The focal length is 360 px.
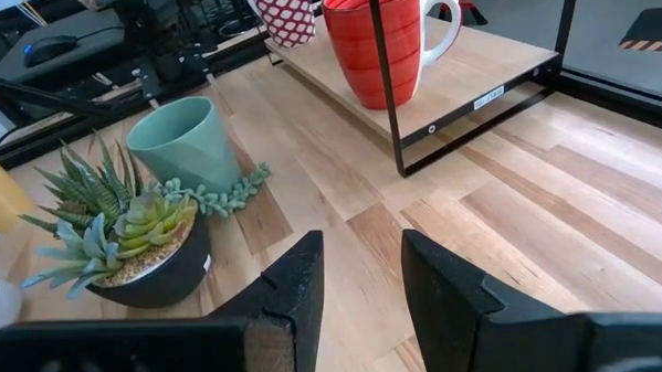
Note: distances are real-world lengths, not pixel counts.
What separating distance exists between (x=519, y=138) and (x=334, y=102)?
0.24 metres

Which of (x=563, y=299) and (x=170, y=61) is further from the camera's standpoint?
(x=170, y=61)

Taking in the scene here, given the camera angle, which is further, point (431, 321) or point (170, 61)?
point (170, 61)

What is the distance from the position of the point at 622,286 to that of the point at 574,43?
244.2cm

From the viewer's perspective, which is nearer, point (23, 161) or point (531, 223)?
point (531, 223)

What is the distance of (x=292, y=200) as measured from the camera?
1.198 feet

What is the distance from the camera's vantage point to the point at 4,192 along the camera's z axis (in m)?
0.45

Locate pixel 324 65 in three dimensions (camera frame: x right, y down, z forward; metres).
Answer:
(-0.009, -0.160, 0.474)

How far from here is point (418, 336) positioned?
0.293 ft

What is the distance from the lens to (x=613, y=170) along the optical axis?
0.29m

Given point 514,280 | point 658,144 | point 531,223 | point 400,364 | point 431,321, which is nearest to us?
point 431,321

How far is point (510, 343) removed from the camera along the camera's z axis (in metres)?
0.05

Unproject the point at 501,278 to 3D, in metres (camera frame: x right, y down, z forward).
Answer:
(0.119, 0.065, 0.250)

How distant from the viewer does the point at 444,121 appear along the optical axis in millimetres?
332

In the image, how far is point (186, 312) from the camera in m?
0.30

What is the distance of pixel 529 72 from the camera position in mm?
350

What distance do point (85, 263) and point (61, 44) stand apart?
83.3 centimetres

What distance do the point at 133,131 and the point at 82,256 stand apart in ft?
0.47

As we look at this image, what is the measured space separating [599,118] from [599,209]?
0.12 meters

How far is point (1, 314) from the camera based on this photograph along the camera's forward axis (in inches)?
12.45

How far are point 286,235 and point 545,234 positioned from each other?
0.21 m

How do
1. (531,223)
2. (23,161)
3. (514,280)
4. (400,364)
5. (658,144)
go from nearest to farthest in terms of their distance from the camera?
1. (400,364)
2. (514,280)
3. (531,223)
4. (658,144)
5. (23,161)

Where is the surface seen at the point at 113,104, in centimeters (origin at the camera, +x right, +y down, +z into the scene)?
(-39.1, -14.7, 63.9)
